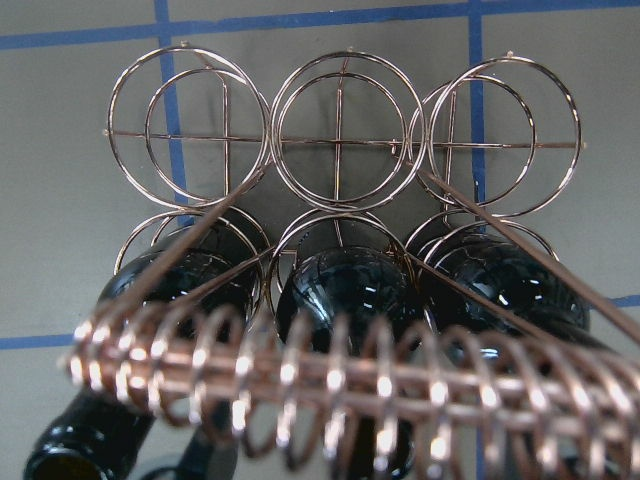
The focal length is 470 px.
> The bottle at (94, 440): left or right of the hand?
left
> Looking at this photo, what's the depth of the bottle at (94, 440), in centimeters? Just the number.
12.9
